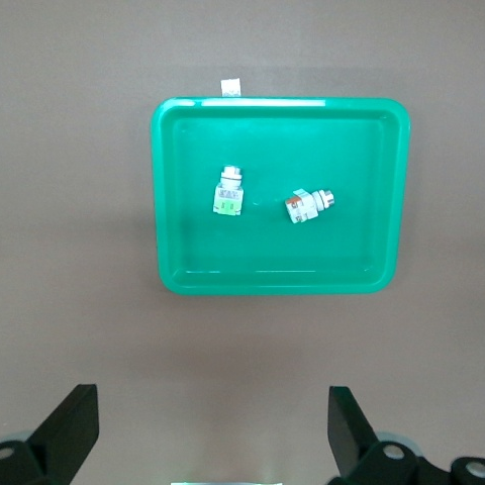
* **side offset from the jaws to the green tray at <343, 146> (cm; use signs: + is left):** -15
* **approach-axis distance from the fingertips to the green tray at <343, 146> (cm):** 38
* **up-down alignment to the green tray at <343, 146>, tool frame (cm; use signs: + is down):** -17
